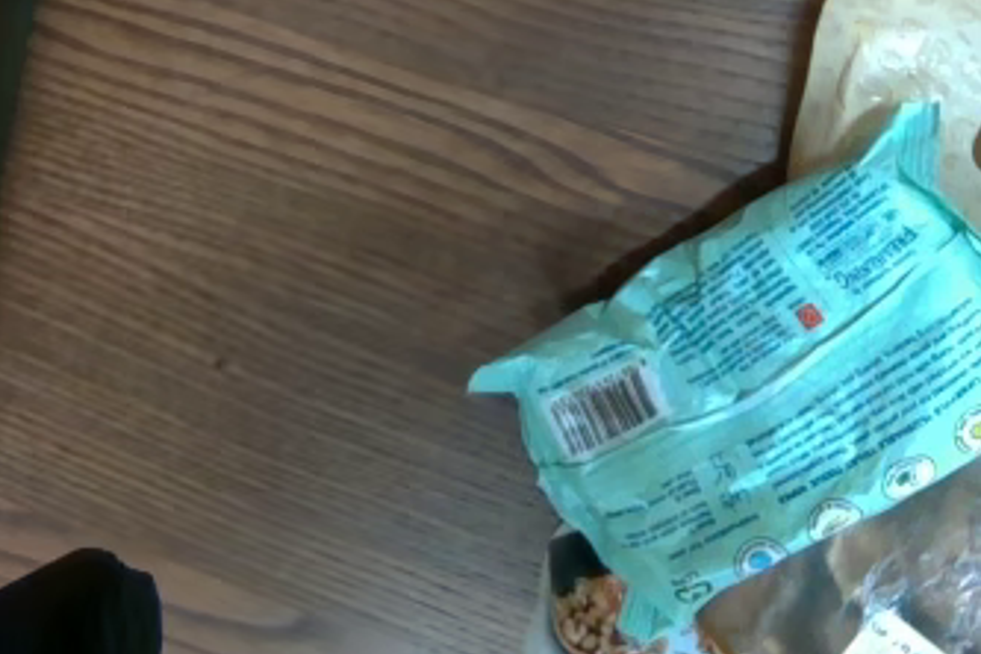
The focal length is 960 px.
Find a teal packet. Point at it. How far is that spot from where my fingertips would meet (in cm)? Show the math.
Where the fingertips would meet: at (591, 609), depth ≈ 9.5 cm
Teal packet: at (823, 354), depth ≈ 21.4 cm
Forward = object depth − fingertip depth = 21.4 − 9.5 = 11.9 cm
Right of the fingertips ≈ 5.1 cm
Down from the fingertips ≈ -1.5 cm
Distance = √(forward² + right² + down²) = √(11.9² + 5.1² + (-1.5)²) = 13.0 cm
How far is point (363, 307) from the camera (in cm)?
27.0
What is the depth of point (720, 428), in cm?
22.4
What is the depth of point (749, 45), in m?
0.248
